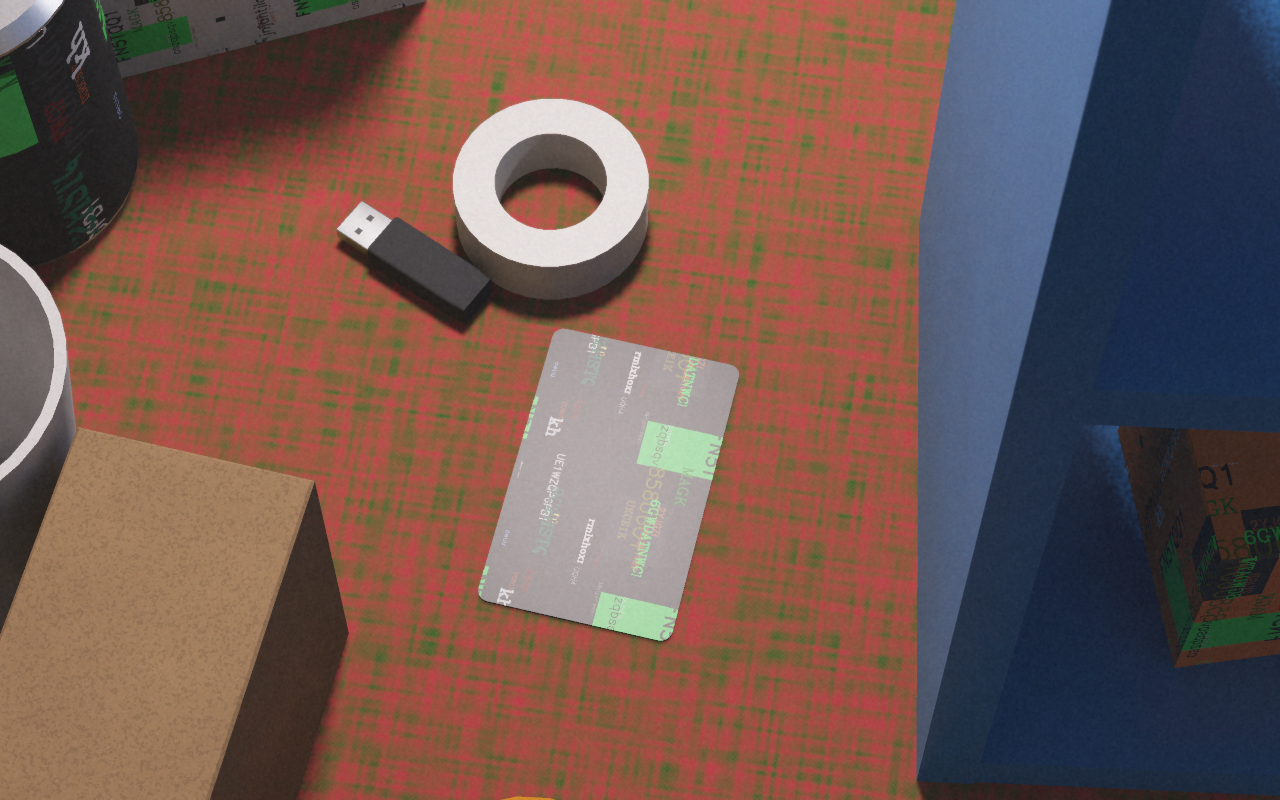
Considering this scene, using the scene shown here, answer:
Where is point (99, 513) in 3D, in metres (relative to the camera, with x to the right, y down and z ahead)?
(-0.129, 0.027, 0.707)

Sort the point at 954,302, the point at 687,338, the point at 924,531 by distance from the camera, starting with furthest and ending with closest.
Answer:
1. the point at 687,338
2. the point at 924,531
3. the point at 954,302

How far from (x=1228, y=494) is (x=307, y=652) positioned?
23.2cm

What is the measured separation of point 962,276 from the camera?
2.309 feet

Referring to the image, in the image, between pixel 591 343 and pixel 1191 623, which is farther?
pixel 591 343

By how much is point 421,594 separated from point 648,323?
0.340 ft

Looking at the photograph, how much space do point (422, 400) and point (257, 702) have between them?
14.8cm

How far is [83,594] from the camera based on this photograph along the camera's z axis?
69.7 centimetres

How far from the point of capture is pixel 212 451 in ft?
2.697

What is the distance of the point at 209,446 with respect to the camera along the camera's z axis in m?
0.823

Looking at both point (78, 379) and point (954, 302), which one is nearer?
point (954, 302)

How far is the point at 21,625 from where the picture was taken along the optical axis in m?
0.694

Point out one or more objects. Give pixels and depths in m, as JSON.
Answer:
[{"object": "plug", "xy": [417, 262], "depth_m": 0.839}]

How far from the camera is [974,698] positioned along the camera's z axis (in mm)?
724

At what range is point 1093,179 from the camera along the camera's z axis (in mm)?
507

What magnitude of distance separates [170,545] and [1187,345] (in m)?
0.254

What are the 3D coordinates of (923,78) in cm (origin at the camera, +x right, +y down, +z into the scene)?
(8.4, -9.5, 87.8)

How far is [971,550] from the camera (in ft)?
2.139
